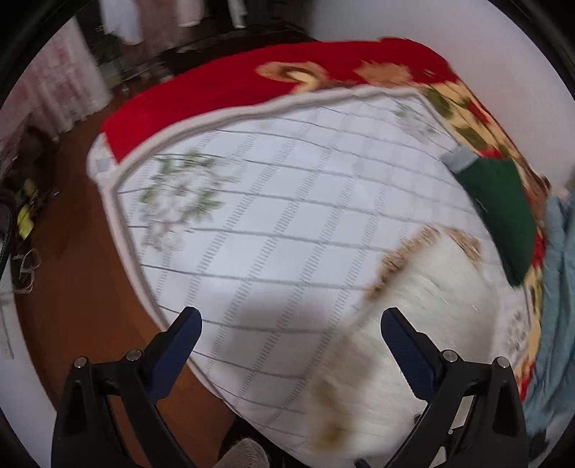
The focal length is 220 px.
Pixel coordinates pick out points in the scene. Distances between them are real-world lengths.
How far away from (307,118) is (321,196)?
0.182 m

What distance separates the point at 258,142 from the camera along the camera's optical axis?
1.099 feet

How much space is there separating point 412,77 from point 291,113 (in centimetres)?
57.7

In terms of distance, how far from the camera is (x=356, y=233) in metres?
0.311

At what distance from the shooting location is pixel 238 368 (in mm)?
242

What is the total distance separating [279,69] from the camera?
1.306 ft

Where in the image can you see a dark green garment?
(503, 209)

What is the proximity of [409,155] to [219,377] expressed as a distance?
524 mm

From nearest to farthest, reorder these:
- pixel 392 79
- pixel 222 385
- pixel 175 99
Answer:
pixel 222 385 < pixel 175 99 < pixel 392 79

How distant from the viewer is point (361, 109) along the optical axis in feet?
1.344

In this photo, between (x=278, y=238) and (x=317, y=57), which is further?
(x=317, y=57)

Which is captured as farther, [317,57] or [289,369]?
[317,57]

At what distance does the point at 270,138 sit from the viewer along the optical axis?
34.3 centimetres

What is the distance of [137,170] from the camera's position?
29.8 centimetres

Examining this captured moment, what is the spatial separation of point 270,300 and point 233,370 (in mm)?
106

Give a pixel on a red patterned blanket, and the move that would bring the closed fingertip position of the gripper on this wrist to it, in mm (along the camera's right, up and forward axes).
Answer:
(223, 86), offset (-138, 364, 229)

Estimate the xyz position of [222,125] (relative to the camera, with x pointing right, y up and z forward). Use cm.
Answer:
(-11.7, 20.8, 33.4)

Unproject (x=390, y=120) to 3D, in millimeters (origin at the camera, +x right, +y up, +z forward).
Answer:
(236, 290, 417)

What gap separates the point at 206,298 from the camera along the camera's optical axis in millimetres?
263
